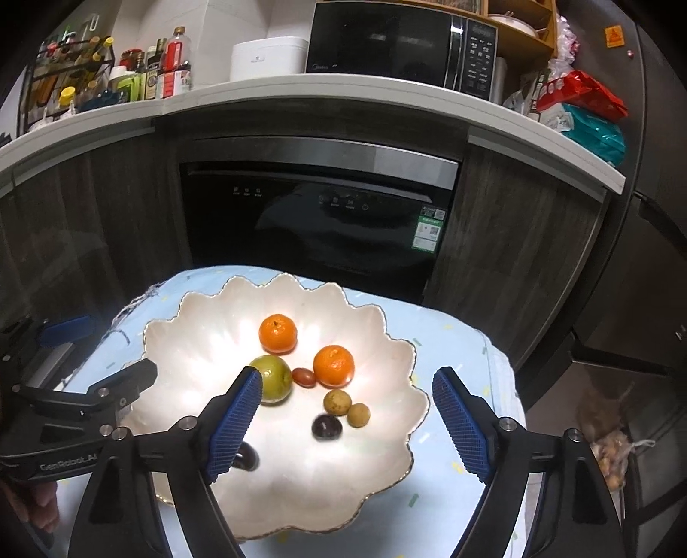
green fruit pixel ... (272, 378)
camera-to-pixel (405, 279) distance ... 52.1 cm.
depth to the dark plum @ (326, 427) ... 21.5 cm.
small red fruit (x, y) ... (304, 377)
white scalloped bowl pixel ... (193, 335)
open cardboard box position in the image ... No open cardboard box in view.
